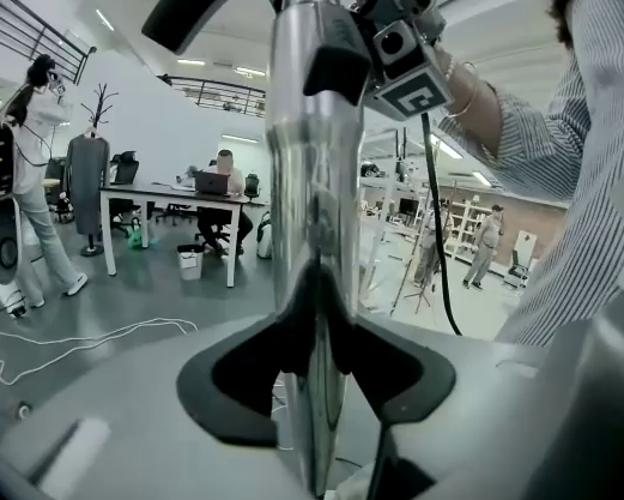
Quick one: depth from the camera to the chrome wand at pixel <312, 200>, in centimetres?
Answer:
7.2 centimetres
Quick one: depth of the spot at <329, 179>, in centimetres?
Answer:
6.9 centimetres
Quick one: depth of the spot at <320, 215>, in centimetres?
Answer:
7.3 centimetres
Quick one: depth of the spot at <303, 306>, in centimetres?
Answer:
8.1 centimetres
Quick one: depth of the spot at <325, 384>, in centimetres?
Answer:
8.6 centimetres
